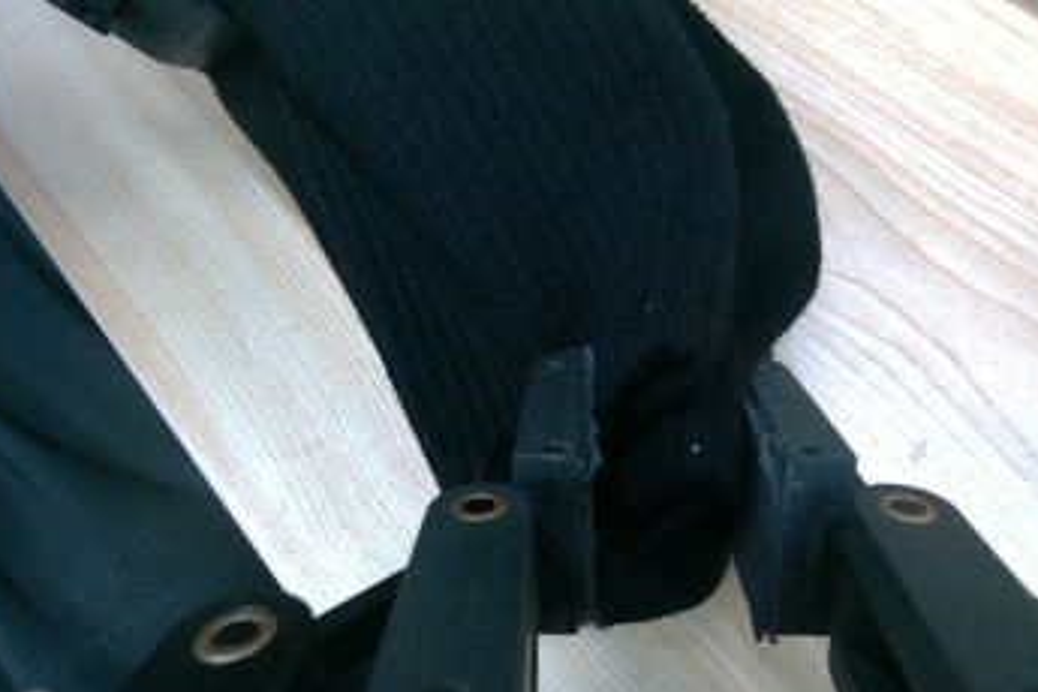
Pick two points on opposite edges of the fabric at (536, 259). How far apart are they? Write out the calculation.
Actual size ~ 8.3 cm
Opposite edges: (381, 348), (786, 117)
Size in the image = sqrt((786 - 381)**2 + (348 - 117)**2) = 466 px
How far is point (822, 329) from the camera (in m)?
0.129
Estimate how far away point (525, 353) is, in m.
0.105
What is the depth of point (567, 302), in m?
0.103
